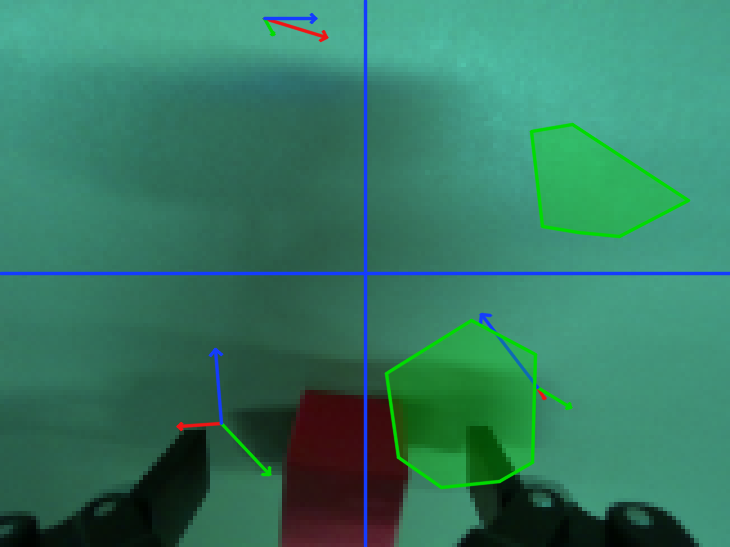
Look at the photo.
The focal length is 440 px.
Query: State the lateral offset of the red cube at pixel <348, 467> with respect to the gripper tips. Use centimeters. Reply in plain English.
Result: 0.5cm to the right to line up with the red cube at pixel <348, 467>.
